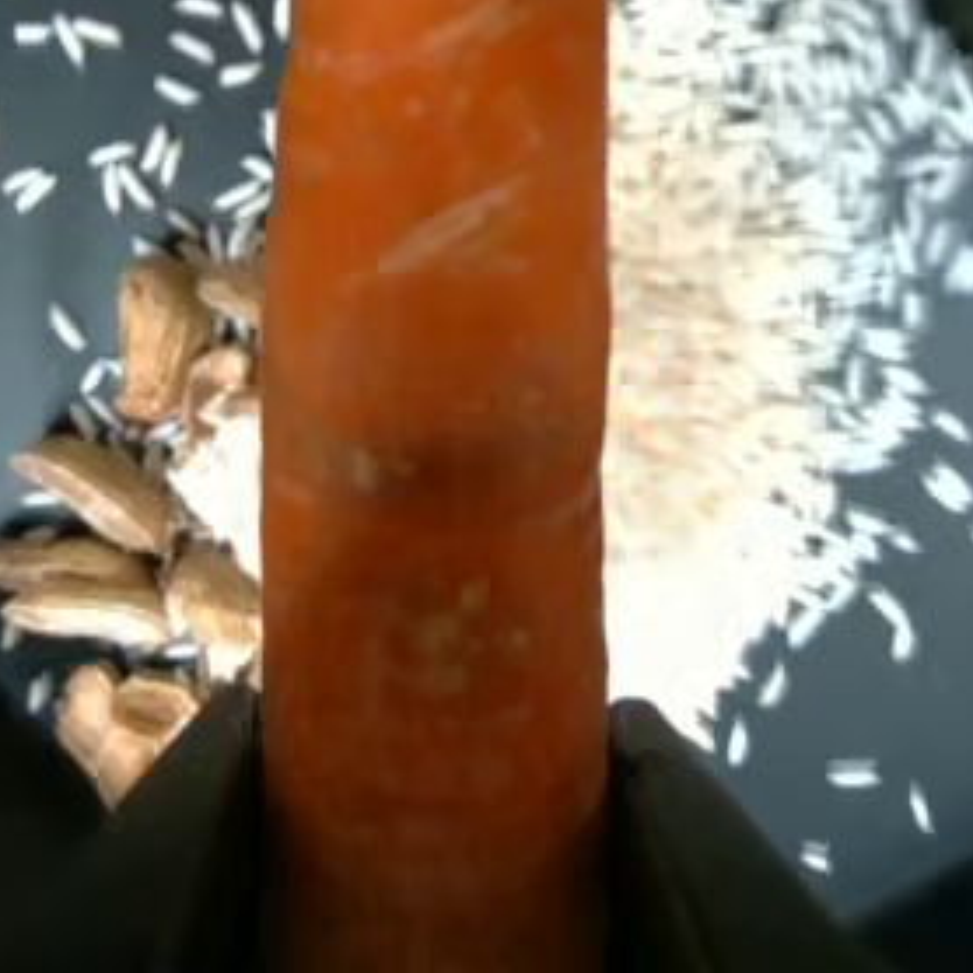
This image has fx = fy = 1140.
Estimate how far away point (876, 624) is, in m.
0.160
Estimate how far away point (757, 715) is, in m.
0.166
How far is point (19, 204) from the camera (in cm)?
15.6
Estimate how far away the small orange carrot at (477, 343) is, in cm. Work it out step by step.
True size ≈ 2.3 cm
Edges: (267, 340), (607, 345)
Apparent size = sqrt((607 - 267)^2 + (345 - 340)^2) = 340 px
Depth = focal length * true size / apparent size = 1140 * 2.3 / 340 = 7.7 cm
